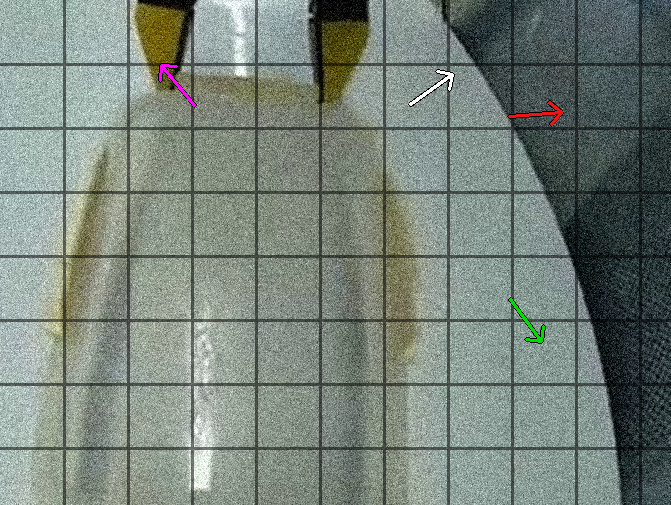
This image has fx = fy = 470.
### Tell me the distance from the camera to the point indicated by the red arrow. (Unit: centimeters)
34.4 centimetres

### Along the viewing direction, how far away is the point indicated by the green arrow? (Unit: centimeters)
22.8 centimetres

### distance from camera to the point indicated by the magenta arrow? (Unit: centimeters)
17.7 centimetres

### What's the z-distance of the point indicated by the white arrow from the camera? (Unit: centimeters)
36.0 centimetres

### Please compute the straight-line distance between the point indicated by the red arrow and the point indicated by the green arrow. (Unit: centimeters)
21.3 centimetres

